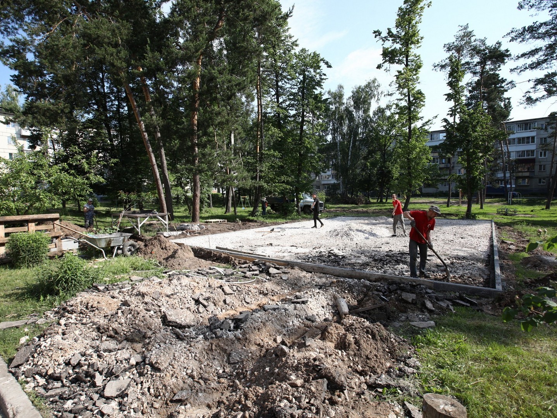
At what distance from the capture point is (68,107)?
1742 cm

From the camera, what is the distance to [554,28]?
704 inches

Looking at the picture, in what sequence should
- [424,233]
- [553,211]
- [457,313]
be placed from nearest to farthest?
[457,313], [424,233], [553,211]

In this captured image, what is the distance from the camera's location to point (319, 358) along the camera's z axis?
3201 mm

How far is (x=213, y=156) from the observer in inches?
636

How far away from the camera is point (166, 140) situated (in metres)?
16.4

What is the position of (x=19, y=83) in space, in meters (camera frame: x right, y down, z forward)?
(-14.00, -6.80, 16.36)

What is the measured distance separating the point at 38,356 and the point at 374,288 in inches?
206

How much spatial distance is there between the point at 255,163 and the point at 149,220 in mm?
8066

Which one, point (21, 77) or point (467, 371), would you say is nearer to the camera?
point (467, 371)

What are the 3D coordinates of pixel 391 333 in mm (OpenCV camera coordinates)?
(1432, 1580, 3869)

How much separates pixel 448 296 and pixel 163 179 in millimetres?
16672

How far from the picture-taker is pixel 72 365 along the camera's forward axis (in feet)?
11.7

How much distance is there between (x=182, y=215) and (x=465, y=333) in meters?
23.2

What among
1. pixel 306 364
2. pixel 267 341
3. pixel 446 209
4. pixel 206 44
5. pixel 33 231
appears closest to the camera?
pixel 306 364

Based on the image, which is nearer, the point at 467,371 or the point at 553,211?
the point at 467,371

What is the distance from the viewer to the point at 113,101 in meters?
24.2

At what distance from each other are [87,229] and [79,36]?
32.0 ft

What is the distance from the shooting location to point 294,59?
73.3ft

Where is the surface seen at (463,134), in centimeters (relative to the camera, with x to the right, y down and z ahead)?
(1131, -456, 1870)

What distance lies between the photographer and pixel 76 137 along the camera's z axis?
832 inches

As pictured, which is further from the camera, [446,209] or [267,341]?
[446,209]

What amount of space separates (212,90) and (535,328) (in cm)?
1600
